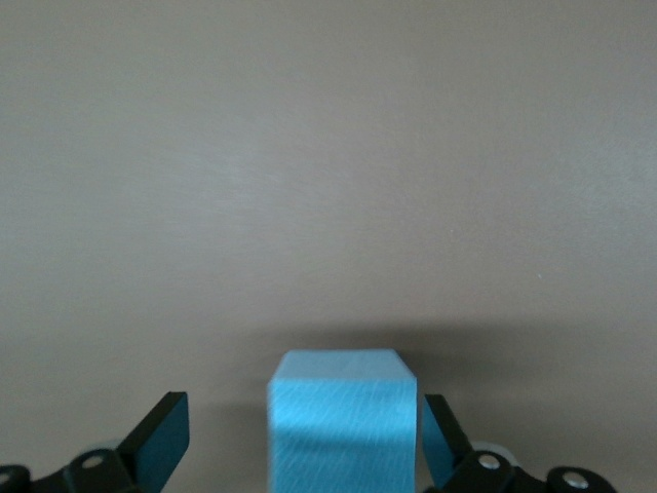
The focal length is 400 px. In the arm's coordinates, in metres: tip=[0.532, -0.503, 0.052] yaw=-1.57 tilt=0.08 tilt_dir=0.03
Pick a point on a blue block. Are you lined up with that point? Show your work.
Blue block: at (343, 421)
Spot straight below the gripper: (306, 401)
Error right in the picture ≈ 0.015 m
Error up in the picture ≈ 0.002 m
Picture right, in the arm's axes = (cos(yaw), sin(yaw)) = (cos(-1.57), sin(-1.57)) = (0.001, -1.000)
Picture up, in the arm's axes = (-sin(yaw), cos(yaw)) = (1.000, 0.001)
Move = error right × picture right + error up × picture up = 0.015 × (0.001, -1.000) + 0.002 × (1.000, 0.001) = (0.002, -0.015) m
New position = tip + move = (0.532, -0.503) + (0.002, -0.015) = (0.534, -0.518) m
Length of the move = √(0.002² + (-0.015)²) = 0.015 m
Lined up (within 0.02 m)? 0.015 < 0.02, so yes
